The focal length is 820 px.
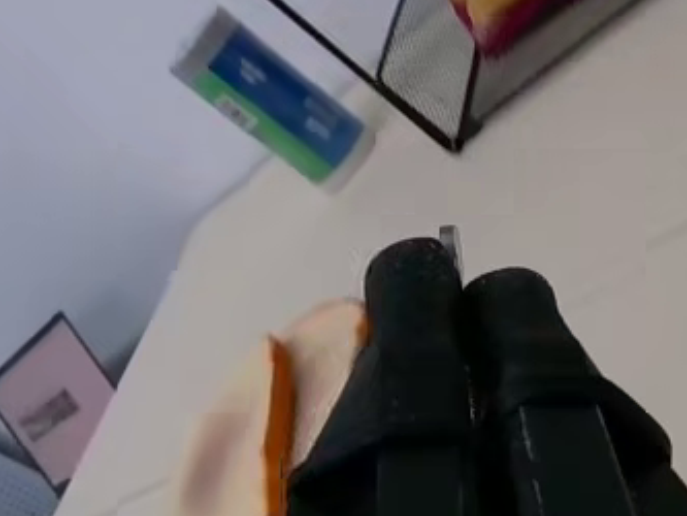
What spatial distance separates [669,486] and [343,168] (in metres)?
0.52

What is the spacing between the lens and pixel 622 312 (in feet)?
0.89

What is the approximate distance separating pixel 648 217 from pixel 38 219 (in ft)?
2.81

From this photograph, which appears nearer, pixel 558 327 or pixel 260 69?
pixel 558 327

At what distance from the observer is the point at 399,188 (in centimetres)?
50.7

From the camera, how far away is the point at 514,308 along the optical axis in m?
0.09

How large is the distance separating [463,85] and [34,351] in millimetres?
786

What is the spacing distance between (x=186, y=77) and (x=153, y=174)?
335 mm

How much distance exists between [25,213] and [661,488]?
1014 mm

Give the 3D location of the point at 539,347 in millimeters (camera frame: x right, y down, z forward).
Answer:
(19, 9, 77)

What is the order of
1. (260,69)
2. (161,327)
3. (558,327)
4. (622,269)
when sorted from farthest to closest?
1. (161,327)
2. (260,69)
3. (622,269)
4. (558,327)

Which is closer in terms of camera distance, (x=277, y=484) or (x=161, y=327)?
(x=277, y=484)

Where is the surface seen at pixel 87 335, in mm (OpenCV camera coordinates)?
(-361, 109, 1162)

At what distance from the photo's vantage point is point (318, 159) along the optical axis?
0.58 m

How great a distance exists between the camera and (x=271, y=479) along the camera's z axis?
0.34m

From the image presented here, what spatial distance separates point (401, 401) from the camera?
0.07 m

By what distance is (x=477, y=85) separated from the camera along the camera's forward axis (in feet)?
1.60

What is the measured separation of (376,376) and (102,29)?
0.76 metres

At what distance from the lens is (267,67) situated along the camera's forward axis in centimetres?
55.9

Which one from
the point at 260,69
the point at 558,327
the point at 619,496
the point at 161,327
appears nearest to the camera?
the point at 619,496

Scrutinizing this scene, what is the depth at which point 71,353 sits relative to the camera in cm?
104.5

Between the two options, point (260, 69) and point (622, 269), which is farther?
point (260, 69)

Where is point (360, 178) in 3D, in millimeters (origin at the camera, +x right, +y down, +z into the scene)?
(12, -56, 578)
